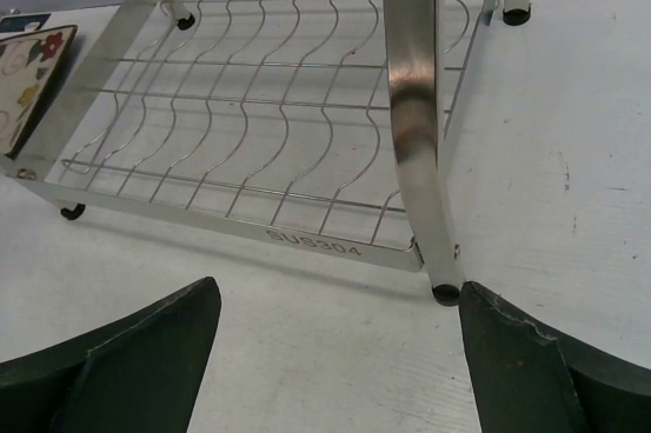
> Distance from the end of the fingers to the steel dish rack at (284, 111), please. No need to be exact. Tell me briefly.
Measured from the fingertips, the steel dish rack at (284, 111) is 32 centimeters away.
